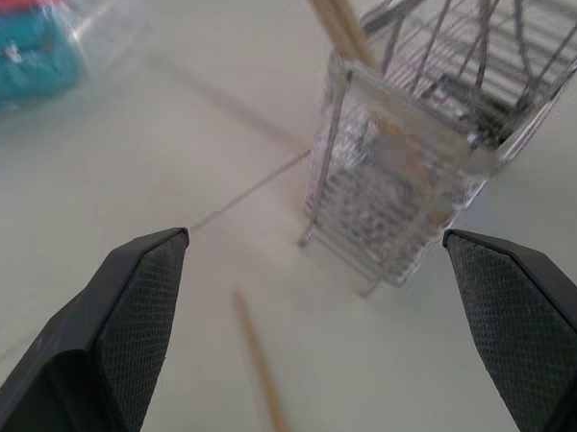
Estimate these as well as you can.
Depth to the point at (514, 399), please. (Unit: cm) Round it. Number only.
7
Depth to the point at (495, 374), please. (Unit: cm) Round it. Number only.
8
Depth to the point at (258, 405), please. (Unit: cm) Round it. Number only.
20
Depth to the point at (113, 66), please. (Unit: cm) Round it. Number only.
35
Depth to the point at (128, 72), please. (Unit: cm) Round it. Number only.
35
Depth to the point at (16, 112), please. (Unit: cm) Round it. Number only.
33
